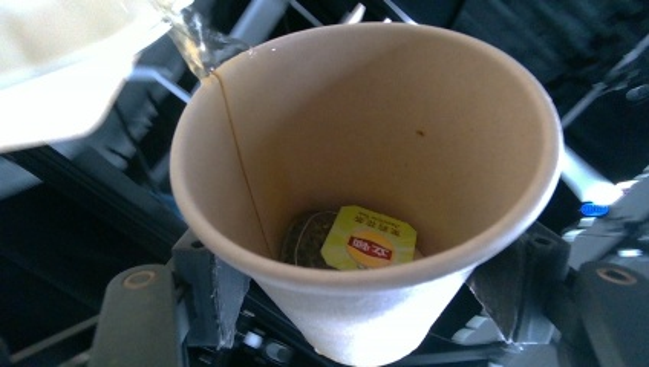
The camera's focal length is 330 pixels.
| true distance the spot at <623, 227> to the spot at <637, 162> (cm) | 36 |
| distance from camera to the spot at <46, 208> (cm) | 112 |
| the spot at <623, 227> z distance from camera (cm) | 151 |
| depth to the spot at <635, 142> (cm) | 160 |
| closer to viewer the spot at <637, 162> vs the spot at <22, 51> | spot at <22, 51> |
